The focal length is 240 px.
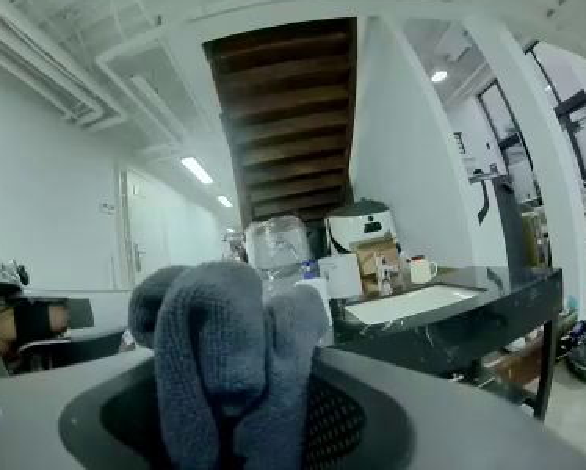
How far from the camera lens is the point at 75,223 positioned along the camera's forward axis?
56.21 inches

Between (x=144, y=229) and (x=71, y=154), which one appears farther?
(x=144, y=229)

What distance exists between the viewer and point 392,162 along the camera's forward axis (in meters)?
1.97

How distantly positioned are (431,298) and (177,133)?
2850 mm

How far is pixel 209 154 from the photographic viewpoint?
328.9 centimetres

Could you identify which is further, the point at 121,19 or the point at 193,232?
the point at 193,232

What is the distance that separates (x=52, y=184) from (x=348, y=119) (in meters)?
2.69

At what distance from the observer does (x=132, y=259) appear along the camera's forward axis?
6.953ft

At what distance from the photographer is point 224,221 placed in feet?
16.26

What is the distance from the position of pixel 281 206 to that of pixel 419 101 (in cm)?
201.3

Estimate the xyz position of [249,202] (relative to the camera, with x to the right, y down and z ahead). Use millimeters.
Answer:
(-519, -394, 2851)

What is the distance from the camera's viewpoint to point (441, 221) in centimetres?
154.2

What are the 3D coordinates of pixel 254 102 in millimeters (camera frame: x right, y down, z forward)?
(-314, -1214, 1981)

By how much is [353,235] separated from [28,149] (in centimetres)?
259.7

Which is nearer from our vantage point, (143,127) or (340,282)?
(340,282)

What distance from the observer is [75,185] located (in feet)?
4.80

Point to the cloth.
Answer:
[224,373]

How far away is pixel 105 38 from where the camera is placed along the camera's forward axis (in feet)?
3.46
